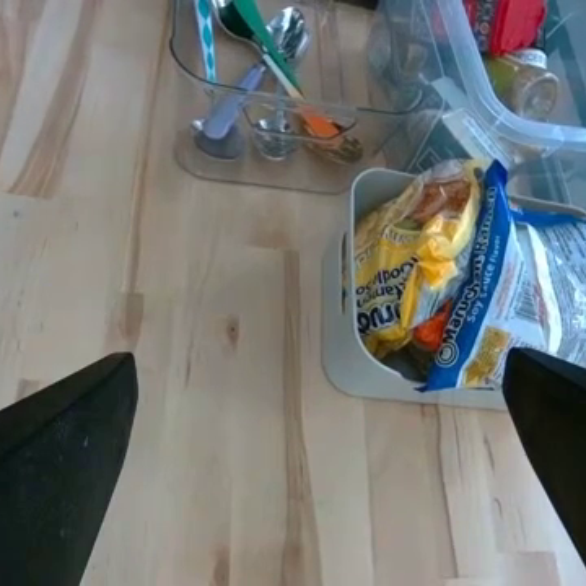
Prompt: Looking down the gripper's axis, how far ahead of the tips is the metal spoon at (285, 33)?
[A] 23 centimeters
[B] 43 centimeters
Response: B

Prompt: In the image, to point at the metal spoon at (285, 33), up or down for the end effector?
[A] up
[B] down
Response: A

Prompt: sideways offset the metal spoon at (285, 33) vs gripper
[centimetres]
Response: left by 1 centimeter

